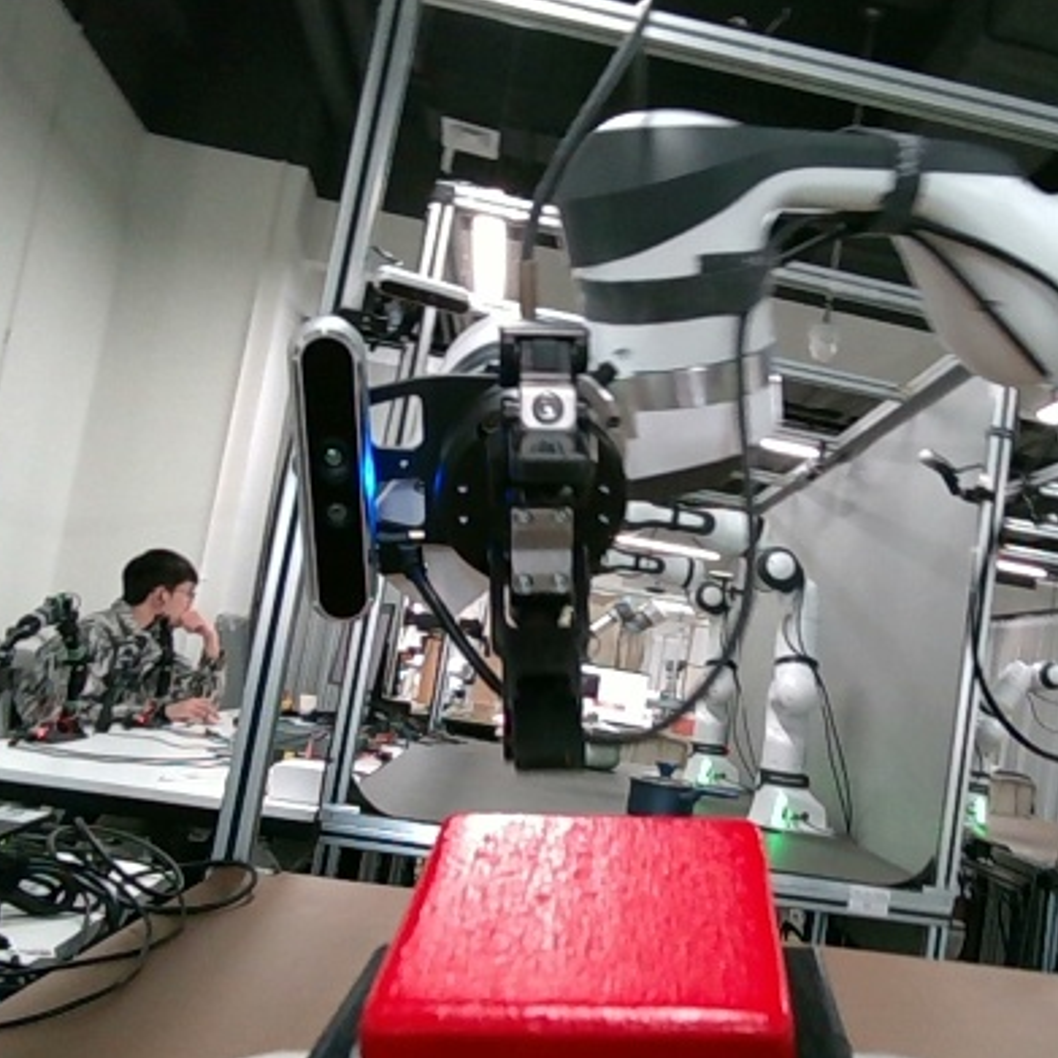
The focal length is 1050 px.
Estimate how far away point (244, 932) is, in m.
1.03
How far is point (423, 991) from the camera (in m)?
0.12
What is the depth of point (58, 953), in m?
0.87
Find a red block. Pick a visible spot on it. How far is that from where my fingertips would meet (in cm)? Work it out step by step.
Where the fingertips would meet: at (594, 1000), depth: about 16.4 cm
Red block: at (577, 1037), depth: about 11.5 cm
Forward = object depth - fingertip depth = 11.5 - 16.4 = -4.9 cm
Right of the fingertips: about 0.1 cm
Down from the fingertips: about -1.5 cm
Distance = sqrt(forward^2 + right^2 + down^2) = sqrt((-4.9)^2 + 0.1^2 + (-1.5)^2) = 5.1 cm
